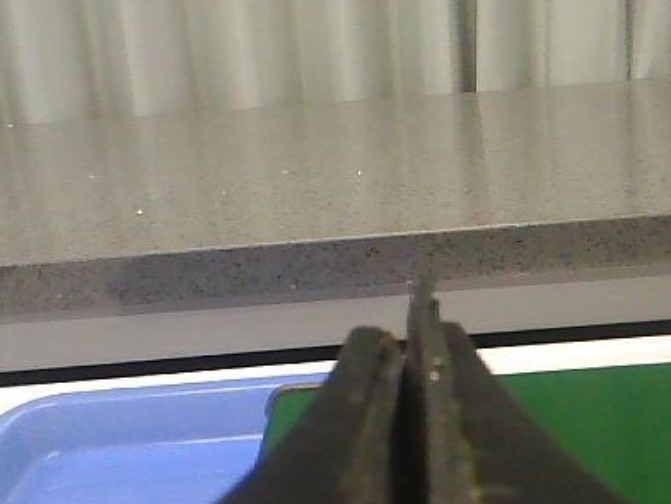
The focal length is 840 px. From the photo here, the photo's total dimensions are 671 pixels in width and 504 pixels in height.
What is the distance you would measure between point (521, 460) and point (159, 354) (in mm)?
595

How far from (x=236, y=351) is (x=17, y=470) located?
17.2 cm

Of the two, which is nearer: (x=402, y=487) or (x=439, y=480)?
(x=439, y=480)

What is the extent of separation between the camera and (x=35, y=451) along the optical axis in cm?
55.0

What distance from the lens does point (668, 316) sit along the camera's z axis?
616 mm

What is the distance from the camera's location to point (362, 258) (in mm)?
611

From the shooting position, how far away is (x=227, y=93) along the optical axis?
1.205 meters

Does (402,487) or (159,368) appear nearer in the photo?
(402,487)

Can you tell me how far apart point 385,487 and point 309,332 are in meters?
0.552

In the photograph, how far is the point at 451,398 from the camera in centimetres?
9.3

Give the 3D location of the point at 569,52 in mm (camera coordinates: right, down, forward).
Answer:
(324, -276, 1124)

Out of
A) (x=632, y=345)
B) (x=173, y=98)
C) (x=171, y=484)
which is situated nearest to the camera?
(x=171, y=484)

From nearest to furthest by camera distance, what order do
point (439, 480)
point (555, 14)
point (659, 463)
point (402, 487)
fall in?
point (439, 480) → point (402, 487) → point (659, 463) → point (555, 14)

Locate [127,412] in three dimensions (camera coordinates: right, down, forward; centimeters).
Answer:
(-13.0, 10.0, 55.1)

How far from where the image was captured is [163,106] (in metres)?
1.219

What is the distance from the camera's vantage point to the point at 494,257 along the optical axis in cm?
60.4

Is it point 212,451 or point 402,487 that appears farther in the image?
point 212,451

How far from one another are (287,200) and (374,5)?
19.44 inches

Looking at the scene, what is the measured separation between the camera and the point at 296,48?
1.151m

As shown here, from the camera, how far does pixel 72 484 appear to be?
52.5 centimetres

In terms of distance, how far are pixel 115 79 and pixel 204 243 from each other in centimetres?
64.0

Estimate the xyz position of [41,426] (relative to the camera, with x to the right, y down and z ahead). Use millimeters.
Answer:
(-182, 107, 554)

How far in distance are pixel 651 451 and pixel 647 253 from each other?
0.261m
